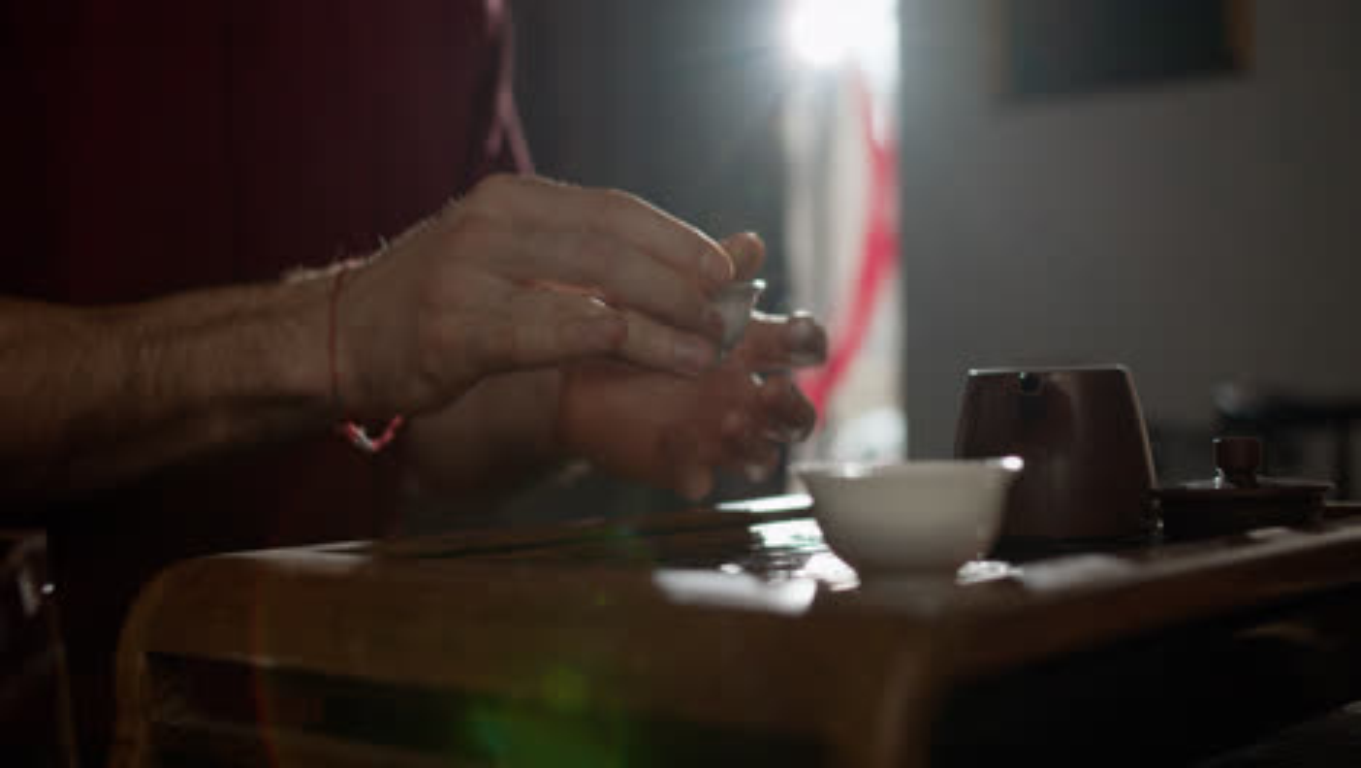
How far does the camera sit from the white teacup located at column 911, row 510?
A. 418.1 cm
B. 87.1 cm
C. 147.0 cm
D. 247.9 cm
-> B. 87.1 cm
